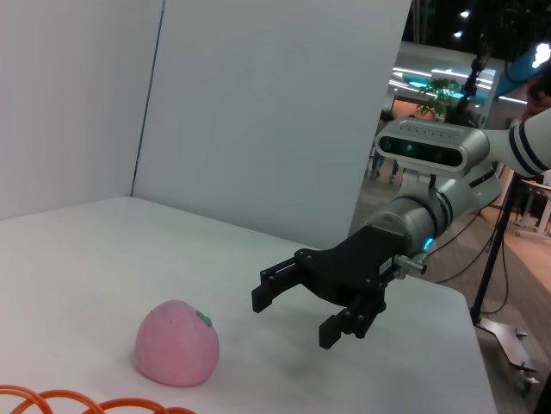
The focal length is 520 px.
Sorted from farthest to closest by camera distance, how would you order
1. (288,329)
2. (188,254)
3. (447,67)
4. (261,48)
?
(447,67)
(261,48)
(188,254)
(288,329)

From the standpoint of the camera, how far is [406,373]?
1.550ft

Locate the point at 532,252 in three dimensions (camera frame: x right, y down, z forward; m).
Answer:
(2.223, 0.363, 4.483)

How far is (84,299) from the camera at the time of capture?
1.567 ft

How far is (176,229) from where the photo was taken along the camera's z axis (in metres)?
0.77

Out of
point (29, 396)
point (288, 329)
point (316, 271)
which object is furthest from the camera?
point (288, 329)

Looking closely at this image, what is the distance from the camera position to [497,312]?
2.72 meters

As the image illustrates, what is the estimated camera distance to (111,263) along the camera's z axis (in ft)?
1.90

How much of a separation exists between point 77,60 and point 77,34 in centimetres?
3.4

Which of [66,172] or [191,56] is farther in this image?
[191,56]

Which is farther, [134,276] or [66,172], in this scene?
[66,172]

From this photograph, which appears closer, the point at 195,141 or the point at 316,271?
the point at 316,271

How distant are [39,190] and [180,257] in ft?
0.69

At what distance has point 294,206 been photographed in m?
0.86

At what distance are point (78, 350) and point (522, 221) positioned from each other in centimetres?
519.2

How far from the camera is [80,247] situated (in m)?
0.61

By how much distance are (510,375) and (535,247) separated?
303.1cm

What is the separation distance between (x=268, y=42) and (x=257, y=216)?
0.28 meters

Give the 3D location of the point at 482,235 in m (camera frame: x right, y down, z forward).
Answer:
(1.853, 0.230, 4.602)

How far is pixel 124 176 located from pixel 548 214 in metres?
4.88

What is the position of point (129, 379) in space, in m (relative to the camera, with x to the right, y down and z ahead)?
(-0.098, 0.119, 0.369)

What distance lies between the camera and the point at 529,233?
16.162 ft

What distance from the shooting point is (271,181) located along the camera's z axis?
86.3 cm
